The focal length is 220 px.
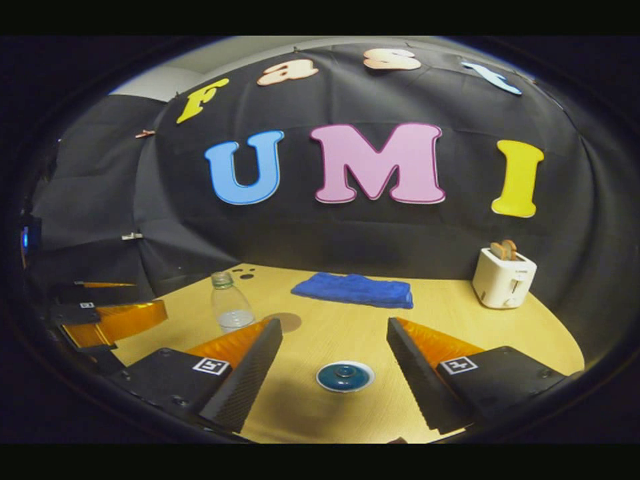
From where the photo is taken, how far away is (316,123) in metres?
0.614

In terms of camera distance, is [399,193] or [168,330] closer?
[168,330]

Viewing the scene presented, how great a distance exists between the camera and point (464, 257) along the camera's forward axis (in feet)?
1.969

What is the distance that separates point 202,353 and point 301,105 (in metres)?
0.803

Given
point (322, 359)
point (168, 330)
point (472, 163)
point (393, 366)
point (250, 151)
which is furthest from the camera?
point (250, 151)

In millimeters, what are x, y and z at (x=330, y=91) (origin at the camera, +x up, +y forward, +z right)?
(585, 569, 23)

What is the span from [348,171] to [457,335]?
59.6 centimetres

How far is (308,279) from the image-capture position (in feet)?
2.340

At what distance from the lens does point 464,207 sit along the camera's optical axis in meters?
0.545

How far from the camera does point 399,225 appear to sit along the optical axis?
24.79 inches

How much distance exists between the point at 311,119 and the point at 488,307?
2.860 feet

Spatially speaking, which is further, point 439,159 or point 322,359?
point 439,159

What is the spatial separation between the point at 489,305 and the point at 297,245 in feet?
2.212

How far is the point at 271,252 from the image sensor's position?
813 mm

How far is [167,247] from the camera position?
78.8 centimetres

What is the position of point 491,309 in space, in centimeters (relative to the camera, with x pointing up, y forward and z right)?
(-22.6, 43.7, 49.2)

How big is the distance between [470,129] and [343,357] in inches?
31.45

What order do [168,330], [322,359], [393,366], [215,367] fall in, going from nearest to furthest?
[215,367] → [393,366] → [322,359] → [168,330]

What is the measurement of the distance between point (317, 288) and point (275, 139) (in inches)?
22.92

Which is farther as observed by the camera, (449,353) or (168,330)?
(168,330)

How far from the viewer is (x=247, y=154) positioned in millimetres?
682

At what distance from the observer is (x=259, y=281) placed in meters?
0.729

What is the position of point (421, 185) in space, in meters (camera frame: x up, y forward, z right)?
(0.190, 0.566, 0.301)
